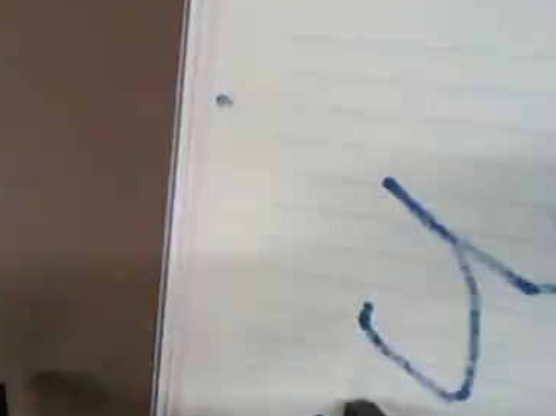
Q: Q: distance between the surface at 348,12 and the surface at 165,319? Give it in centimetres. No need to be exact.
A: About 9 cm.
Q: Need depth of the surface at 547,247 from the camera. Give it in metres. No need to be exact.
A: Approximately 0.14 m.
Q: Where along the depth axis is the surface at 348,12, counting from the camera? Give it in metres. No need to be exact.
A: Roughly 0.14 m.
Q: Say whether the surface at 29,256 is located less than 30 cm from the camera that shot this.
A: yes
